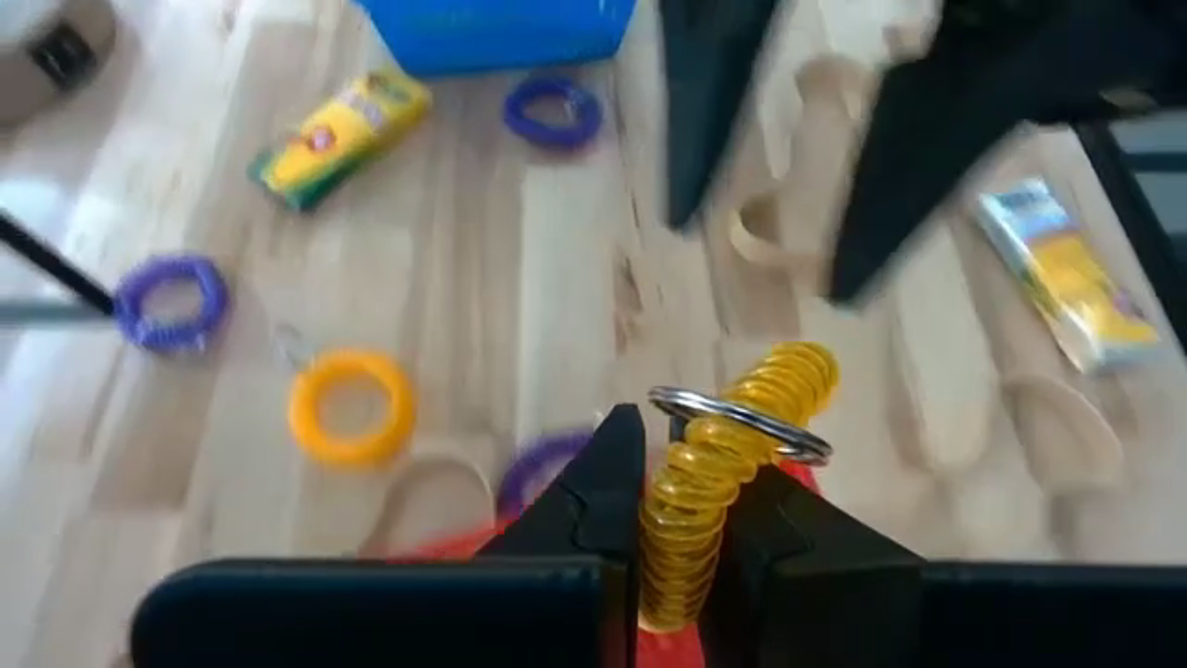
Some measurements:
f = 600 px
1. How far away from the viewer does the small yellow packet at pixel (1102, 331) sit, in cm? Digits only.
26.3
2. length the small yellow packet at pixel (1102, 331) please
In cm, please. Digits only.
9.6
